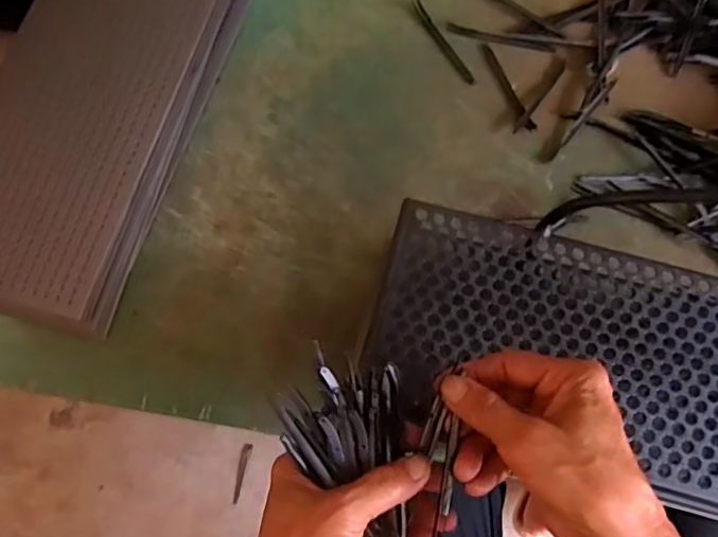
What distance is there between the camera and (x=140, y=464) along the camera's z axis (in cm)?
98.2

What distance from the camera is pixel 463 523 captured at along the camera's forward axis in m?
0.479

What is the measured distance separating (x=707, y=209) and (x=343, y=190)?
293 millimetres

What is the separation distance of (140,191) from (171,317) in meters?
0.099

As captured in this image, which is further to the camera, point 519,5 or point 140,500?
point 140,500

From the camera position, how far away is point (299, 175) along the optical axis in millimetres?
511

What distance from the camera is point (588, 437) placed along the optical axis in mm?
265

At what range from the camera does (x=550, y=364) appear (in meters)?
0.298

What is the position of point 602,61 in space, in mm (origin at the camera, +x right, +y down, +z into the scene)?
(207, -174, 533)

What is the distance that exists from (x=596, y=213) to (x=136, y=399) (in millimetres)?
387

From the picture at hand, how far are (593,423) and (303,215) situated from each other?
0.295 m

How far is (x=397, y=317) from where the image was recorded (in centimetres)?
38.3

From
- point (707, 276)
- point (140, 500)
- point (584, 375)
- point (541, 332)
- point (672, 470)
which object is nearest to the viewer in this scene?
point (584, 375)

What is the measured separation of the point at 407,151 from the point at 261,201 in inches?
5.03

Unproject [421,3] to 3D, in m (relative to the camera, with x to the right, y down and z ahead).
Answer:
(0.056, -0.235, 0.568)

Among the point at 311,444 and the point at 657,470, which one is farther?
the point at 657,470

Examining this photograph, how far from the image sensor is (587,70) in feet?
1.776

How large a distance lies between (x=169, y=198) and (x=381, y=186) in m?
0.170

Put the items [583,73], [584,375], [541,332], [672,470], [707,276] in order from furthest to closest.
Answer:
[583,73] > [707,276] > [672,470] > [541,332] > [584,375]

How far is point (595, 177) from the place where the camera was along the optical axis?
507mm

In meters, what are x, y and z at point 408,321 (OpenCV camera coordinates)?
(0.031, 0.034, 0.382)

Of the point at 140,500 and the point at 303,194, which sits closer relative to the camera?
the point at 303,194

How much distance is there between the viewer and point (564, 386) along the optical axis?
288mm
